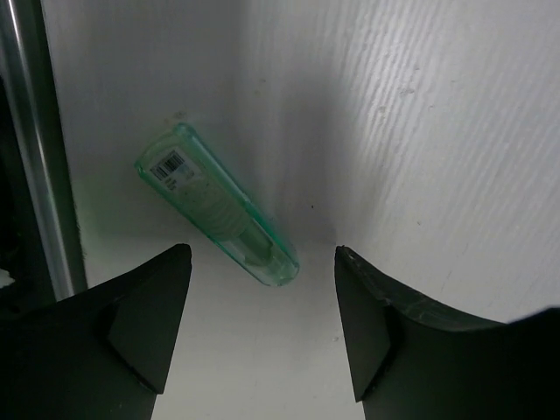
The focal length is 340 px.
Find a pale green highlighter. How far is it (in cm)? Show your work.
Position in the image: (214, 206)
Edges: (156, 140), (275, 285)
Span in the image = √((275 − 156)² + (285 − 140)²) = 188 px
True span ≈ 8.3 cm
Distance = focal length × true span ÷ span in the image = 340 × 8.3 ÷ 188 = 15.0 cm
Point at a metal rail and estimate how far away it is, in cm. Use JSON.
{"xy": [35, 149], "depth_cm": 13.8}
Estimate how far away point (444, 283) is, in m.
0.171
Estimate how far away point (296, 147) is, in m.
0.138
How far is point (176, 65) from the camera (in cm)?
12.4
